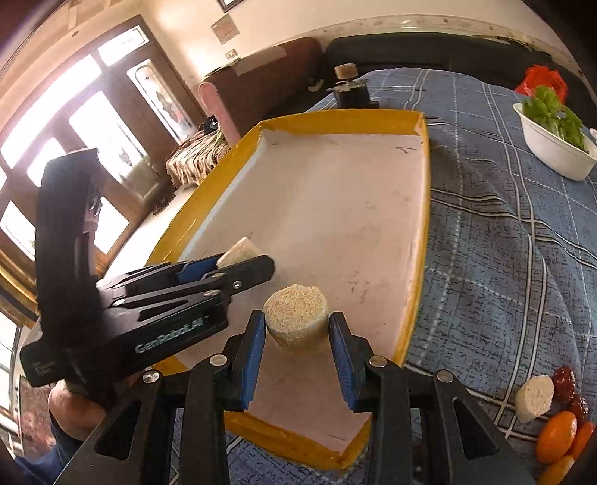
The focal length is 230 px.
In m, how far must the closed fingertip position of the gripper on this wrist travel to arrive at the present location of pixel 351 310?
0.041

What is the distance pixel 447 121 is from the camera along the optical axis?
22.3cm

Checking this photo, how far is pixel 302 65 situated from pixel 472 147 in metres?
1.481

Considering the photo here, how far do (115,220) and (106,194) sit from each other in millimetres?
350

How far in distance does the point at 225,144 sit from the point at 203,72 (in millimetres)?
1610

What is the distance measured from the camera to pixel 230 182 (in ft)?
0.906

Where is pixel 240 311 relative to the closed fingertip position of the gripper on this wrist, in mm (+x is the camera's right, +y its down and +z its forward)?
(-44, 7, 47)

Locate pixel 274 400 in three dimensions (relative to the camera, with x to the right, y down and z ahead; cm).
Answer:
(-1.3, 9.3, 12.9)

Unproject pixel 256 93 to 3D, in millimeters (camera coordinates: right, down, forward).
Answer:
(-212, -918, 1034)

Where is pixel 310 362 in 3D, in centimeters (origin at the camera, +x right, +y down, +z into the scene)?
(1.0, 6.7, 13.6)

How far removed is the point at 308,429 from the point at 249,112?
1.349 metres

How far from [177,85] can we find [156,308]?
10.889 ft

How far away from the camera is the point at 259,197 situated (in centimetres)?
25.3

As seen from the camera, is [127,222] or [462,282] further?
[127,222]

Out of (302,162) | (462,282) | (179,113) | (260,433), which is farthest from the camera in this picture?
(179,113)

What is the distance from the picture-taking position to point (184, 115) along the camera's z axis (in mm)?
2333

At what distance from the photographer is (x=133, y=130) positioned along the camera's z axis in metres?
1.912

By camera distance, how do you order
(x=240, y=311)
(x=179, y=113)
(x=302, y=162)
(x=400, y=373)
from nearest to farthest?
(x=400, y=373) < (x=240, y=311) < (x=302, y=162) < (x=179, y=113)

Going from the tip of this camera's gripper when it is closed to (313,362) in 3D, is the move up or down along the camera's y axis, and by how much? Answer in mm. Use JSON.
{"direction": "down", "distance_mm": 30}

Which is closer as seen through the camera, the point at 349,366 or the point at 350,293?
the point at 349,366

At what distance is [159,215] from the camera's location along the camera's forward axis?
219.7 cm

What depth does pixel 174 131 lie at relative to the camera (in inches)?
92.23

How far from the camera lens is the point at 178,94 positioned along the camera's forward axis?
212.6 cm

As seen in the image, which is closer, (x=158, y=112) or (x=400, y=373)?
(x=400, y=373)

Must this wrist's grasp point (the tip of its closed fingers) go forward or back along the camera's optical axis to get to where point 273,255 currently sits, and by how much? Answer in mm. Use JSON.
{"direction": "forward", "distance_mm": 69}

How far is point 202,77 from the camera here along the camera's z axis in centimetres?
199.0

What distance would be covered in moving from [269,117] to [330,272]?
1.294m
